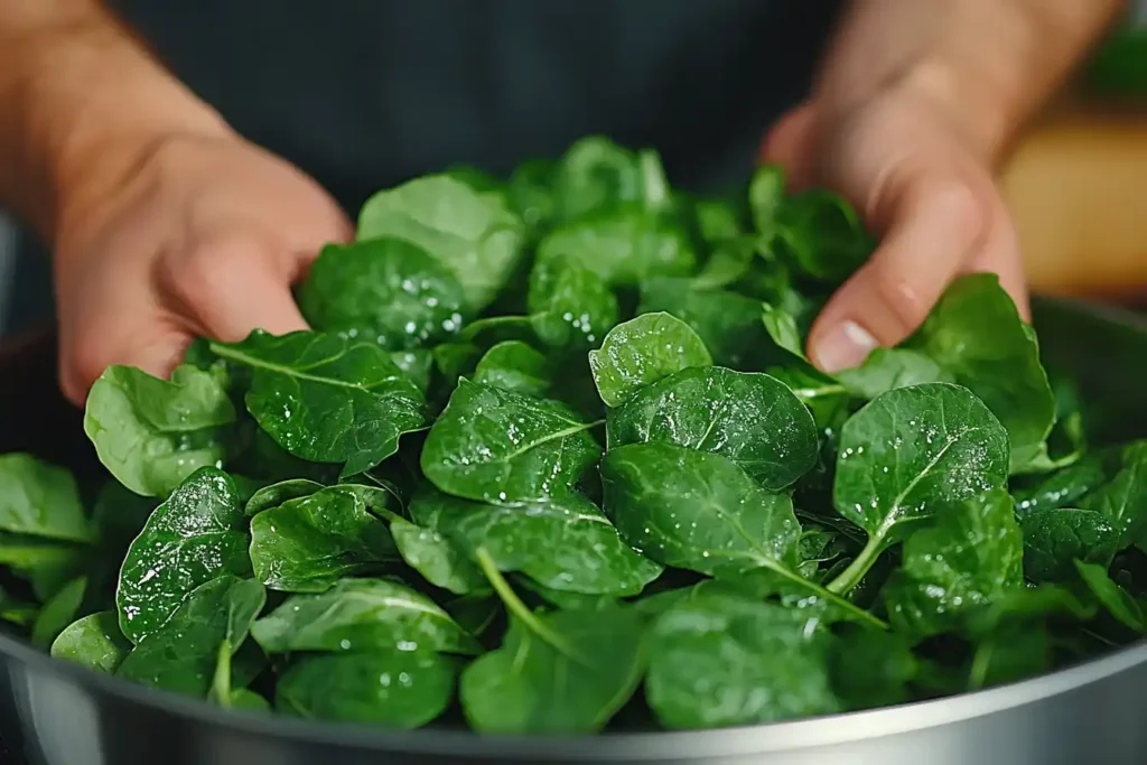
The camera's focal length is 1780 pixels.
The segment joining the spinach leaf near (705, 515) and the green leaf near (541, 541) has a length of 4.8 cm.
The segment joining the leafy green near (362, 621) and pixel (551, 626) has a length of 5.4 cm.
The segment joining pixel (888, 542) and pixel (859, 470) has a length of 2.4 cm.
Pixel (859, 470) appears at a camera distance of 54.7 cm.
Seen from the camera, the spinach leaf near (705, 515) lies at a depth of 51.6 cm.
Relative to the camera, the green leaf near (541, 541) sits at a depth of 50.7 cm.
